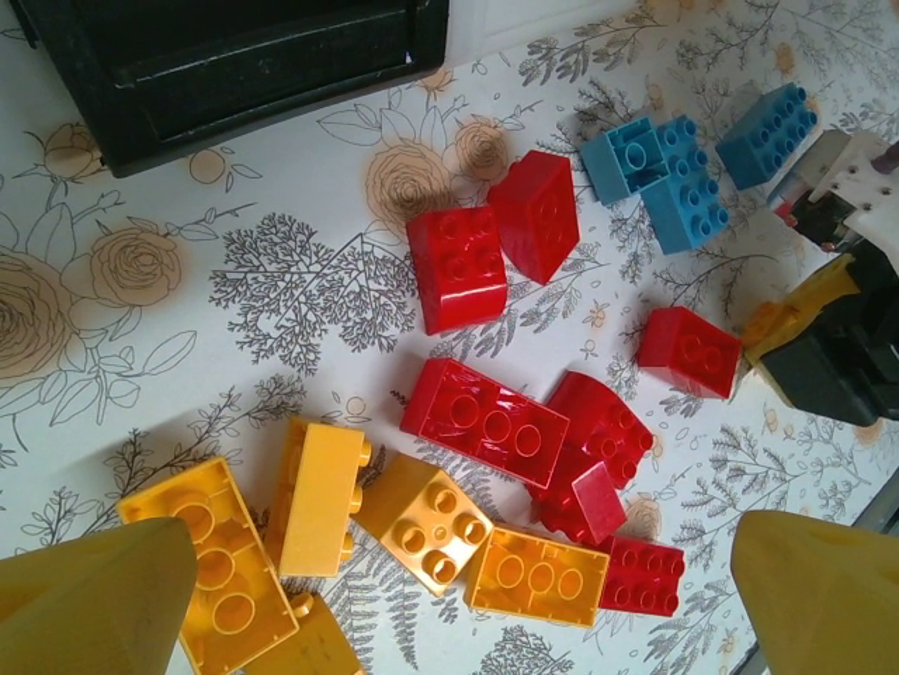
Should the robot move its gripper left or right to line up with the blue brick at (760, 144)? Answer in JSON.
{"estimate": "right"}
With the yellow lego at (416, 512) as the reference, is the blue brick at (760, 144) down or up on screen? Answer in JSON.
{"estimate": "up"}
For the yellow lego at (416, 512) to end up at the blue brick at (760, 144), does it shift right or left? Answer in JSON.
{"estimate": "right"}
From what you can see on screen, is the blue brick at (760, 144) up or down from the orange-yellow brick at (316, 495)? Answer in JSON.
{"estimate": "up"}
Which way must the orange-yellow brick at (316, 495) move to reach the blue brick at (760, 144), left or right? Answer in JSON.
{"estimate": "right"}
Is the blue brick at (760, 144) a place that the yellow lego at (416, 512) reaches by moving closer to the camera or farther from the camera? Answer in JSON.
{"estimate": "farther"}
The blue brick at (760, 144) is fixed. To meet it, should the orange-yellow brick at (316, 495) go farther from the camera or closer to the camera? Reply with one of those two words. Answer in JSON.
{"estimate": "farther"}
